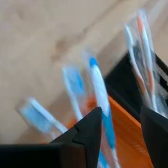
what's the in-plane offset to the orange basket near 129,139 from the tool tip's line
Answer in m. Answer in a sentence.

Pointing the fingers straight at the orange basket near 129,139 calls for a shift of 0.024 meters to the right and 0.097 meters down.

How far is it, along the gripper's heading, from the fingertips to the orange basket near 129,139, in m? Answer in a sentence.

Looking down the gripper's axis, the fingertips are behind the orange basket near 129,139 by 0.087 meters.

